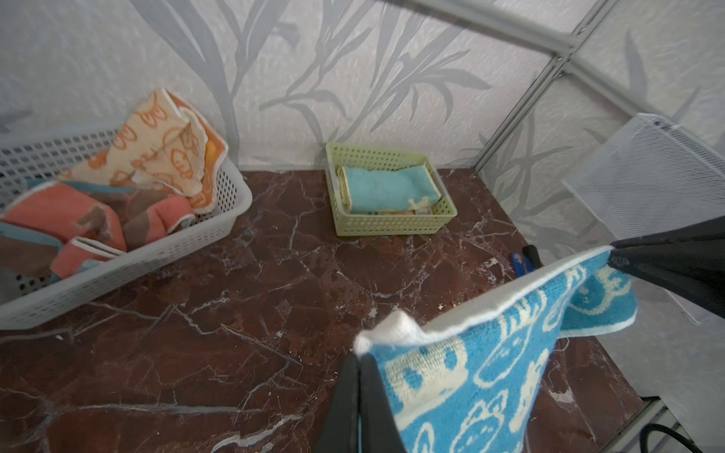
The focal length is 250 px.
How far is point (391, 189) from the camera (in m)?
0.649
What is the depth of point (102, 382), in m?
0.327
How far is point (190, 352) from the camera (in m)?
0.372
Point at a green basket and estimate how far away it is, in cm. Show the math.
Pixel: (374, 157)
Edge pixels: (390, 149), (392, 234)
Span in pixels = √((392 − 390)² + (234 − 149)²) = 85 px
Real span ≈ 22.5 cm
Depth = focal length × real span / span in pixels = 250 × 22.5 / 85 = 66.2 cm
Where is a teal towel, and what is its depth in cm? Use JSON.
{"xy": [381, 191], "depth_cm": 63.4}
